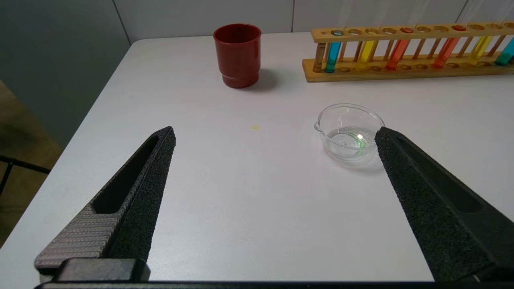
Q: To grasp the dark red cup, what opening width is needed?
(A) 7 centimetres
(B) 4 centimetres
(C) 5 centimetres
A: A
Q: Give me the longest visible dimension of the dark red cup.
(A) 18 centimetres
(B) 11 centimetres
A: B
